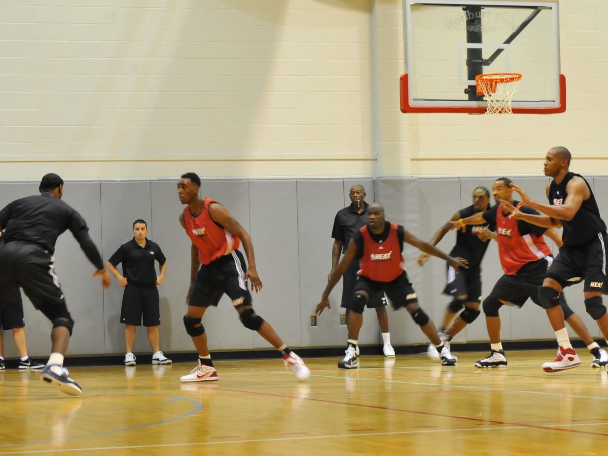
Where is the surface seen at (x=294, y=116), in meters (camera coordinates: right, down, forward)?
(-0.14, -1.72, 25.00)

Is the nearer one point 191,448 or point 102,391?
point 191,448

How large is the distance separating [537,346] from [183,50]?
7.30m

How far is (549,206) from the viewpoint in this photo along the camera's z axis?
48.2 ft

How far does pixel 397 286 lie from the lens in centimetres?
1778

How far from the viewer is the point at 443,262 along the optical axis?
25.4 meters

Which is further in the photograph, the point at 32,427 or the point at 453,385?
the point at 453,385

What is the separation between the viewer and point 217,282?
15618 millimetres

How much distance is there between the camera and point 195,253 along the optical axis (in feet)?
53.7

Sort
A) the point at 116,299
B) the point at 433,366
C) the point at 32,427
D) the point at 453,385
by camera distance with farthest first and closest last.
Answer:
the point at 116,299
the point at 433,366
the point at 453,385
the point at 32,427

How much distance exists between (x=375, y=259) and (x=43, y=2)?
328 inches

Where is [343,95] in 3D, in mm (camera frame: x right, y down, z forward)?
(618, -2072, 25272)

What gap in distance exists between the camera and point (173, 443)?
316 inches

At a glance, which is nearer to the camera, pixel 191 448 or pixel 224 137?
pixel 191 448

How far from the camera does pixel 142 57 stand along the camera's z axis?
24074mm

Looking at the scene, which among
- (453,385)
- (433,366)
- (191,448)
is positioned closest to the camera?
(191,448)

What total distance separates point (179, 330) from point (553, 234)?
728 centimetres

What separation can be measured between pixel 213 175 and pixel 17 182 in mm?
3007

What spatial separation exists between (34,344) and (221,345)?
111 inches

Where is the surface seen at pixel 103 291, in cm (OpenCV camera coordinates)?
(-292, 92, 2352)

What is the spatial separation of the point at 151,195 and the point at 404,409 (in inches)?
545

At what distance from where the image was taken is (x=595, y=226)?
1515cm

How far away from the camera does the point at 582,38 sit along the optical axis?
87.0ft
